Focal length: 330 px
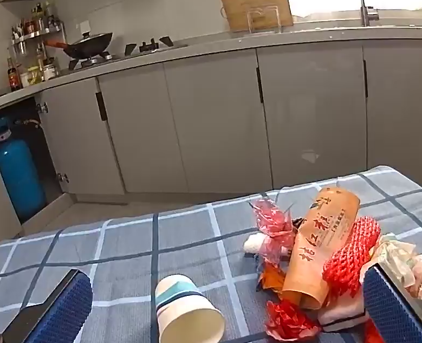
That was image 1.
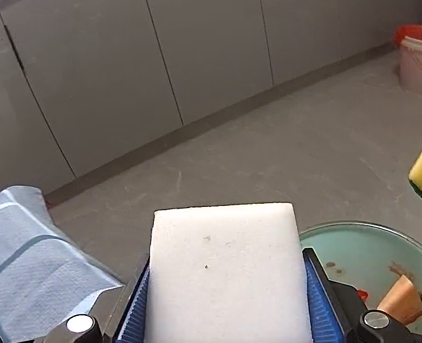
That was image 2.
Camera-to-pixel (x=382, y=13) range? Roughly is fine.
about 137cm
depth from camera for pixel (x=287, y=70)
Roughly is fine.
about 129cm
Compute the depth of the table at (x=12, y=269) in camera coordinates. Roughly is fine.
about 25cm
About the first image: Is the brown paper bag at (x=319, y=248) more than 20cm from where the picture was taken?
yes
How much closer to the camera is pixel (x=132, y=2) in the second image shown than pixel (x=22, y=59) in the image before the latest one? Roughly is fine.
116cm
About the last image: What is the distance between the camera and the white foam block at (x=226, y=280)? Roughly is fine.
about 10cm
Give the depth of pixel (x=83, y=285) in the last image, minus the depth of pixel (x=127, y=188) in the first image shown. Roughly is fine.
-157cm
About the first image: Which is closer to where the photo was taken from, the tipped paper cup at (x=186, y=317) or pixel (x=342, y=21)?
the tipped paper cup at (x=186, y=317)
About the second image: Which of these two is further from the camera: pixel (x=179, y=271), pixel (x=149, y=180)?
pixel (x=149, y=180)
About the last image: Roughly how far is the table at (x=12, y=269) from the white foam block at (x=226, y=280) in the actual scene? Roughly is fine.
about 24cm
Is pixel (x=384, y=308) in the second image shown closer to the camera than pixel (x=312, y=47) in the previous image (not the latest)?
yes
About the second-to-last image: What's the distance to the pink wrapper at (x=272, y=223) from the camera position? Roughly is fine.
about 31cm
